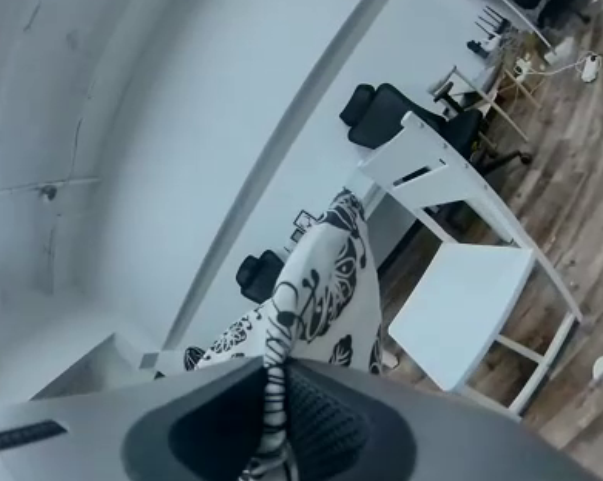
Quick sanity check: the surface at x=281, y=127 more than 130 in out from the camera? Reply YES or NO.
NO.
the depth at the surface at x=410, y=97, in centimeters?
Approx. 157.5 cm.
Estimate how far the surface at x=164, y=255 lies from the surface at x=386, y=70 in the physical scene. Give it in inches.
Approx. 99.8 in.
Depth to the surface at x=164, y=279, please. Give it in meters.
Approx. 2.115 m.
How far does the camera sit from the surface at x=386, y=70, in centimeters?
Approx. 155.9 cm.
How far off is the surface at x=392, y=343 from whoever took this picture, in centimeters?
Approx. 132.7 cm.
